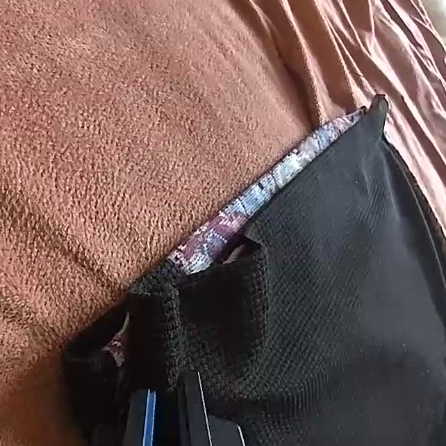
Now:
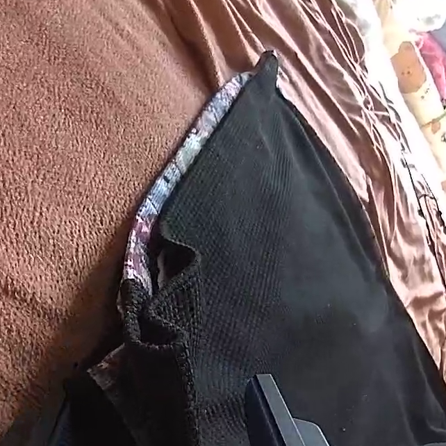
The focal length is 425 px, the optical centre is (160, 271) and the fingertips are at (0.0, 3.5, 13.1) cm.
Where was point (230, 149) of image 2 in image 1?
[328, 176]
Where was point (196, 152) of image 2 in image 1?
[296, 170]
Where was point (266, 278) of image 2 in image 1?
[345, 300]
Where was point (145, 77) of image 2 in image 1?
[244, 96]
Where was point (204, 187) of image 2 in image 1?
[298, 202]
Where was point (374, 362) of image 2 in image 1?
[437, 412]
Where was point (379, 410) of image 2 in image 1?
out of view
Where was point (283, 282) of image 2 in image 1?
[361, 308]
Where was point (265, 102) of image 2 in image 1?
[372, 142]
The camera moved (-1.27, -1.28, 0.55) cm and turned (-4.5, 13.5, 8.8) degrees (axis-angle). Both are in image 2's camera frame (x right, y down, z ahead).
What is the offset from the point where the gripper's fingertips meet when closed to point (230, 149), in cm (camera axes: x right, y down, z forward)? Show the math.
Same point in image 1: (328, 176)
Lens distortion: too large to triangulate
Estimated depth: about 21.4 cm
Right of the camera: about 3.6 cm
Down from the camera: about -6.4 cm
Offset = (right, down, depth) - fingertips = (3.6, -6.4, 21.4) - (0.0, 3.5, 13.1) = (3.6, -9.9, 8.3) cm
Between the fingers? no
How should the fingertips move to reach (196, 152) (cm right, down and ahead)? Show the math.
Same point in image 1: (296, 170)
Lens distortion: too large to triangulate
Estimated depth: about 20.0 cm
Right of the camera: about 1.7 cm
Down from the camera: about -5.8 cm
Offset = (right, down, depth) - fingertips = (1.7, -5.8, 20.0) - (0.0, 3.5, 13.1) = (1.7, -9.3, 6.9) cm
Between the fingers? no
